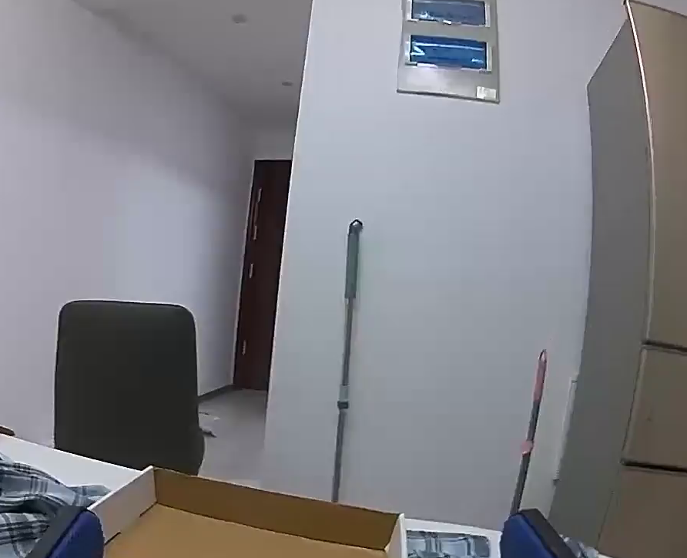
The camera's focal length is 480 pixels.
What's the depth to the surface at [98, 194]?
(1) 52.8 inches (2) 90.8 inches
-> (2) 90.8 inches
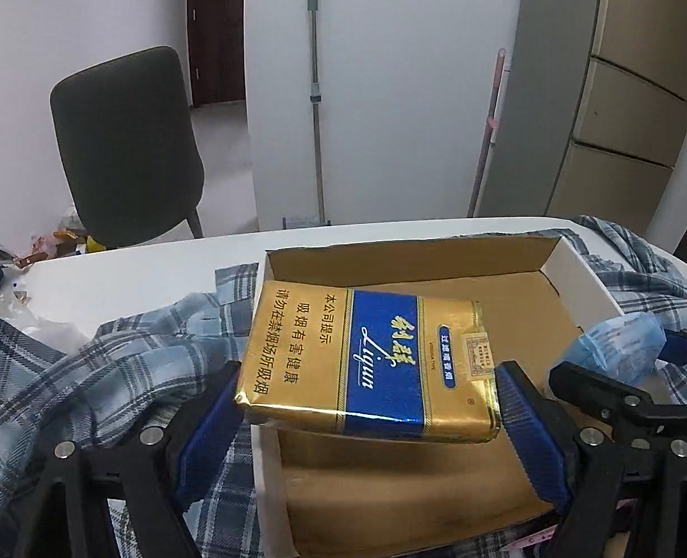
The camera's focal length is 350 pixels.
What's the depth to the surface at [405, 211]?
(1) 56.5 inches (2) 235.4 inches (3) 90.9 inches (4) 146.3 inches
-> (1) 56.5 inches
